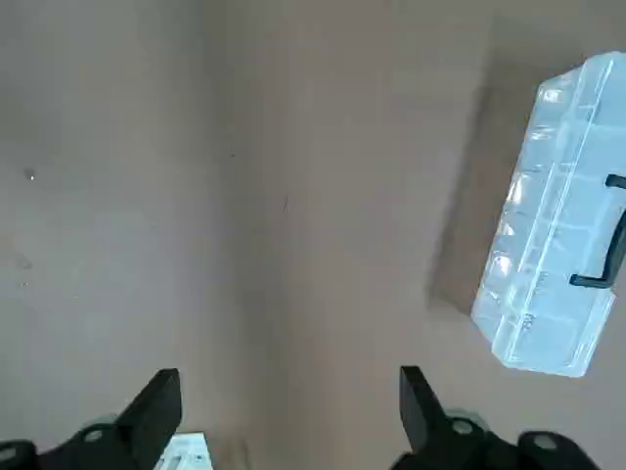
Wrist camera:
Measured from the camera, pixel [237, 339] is 58.6 cm away.
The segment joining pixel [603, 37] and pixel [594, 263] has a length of 28.6 cm.
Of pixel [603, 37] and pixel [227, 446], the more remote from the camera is pixel [227, 446].
